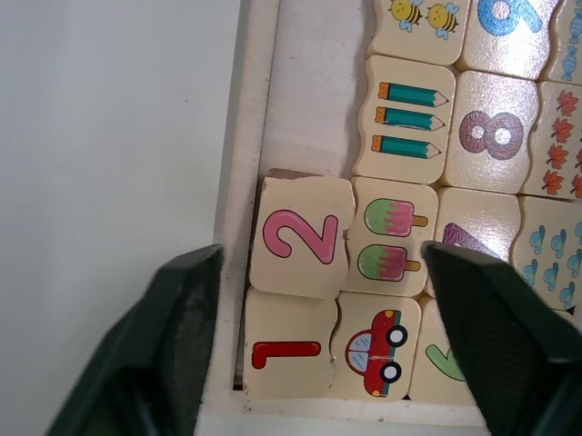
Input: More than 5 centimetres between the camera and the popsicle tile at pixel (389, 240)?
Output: Yes.
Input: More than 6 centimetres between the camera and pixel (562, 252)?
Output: Yes.
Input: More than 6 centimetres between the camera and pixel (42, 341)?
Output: Yes.
